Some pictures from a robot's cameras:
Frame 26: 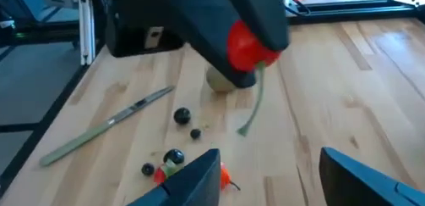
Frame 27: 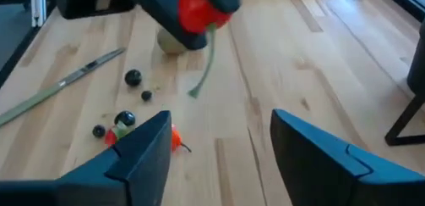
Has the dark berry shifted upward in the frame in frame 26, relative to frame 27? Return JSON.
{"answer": "no"}
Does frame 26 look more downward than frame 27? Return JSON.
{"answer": "no"}
